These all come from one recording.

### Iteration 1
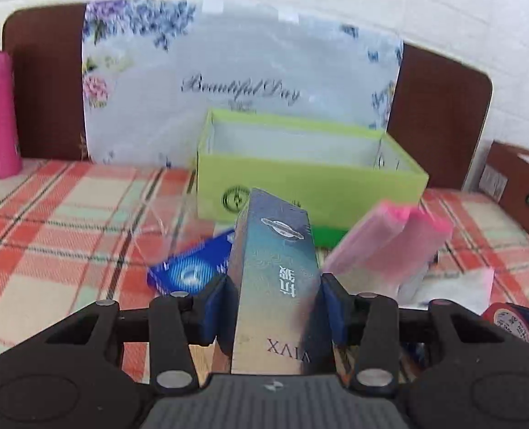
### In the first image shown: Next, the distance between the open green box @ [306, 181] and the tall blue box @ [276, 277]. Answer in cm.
25.1


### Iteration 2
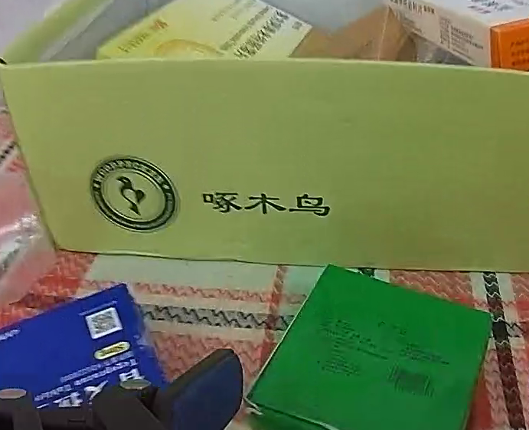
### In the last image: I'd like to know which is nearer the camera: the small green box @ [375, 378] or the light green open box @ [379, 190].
small green box

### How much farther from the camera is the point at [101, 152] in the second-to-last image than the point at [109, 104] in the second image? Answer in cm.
31.0

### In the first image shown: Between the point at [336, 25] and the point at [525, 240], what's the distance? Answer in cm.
47.2

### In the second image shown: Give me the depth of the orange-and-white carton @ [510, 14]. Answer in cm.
18.3

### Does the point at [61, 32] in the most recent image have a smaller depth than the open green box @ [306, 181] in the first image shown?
Yes

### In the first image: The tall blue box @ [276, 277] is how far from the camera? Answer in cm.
13.4

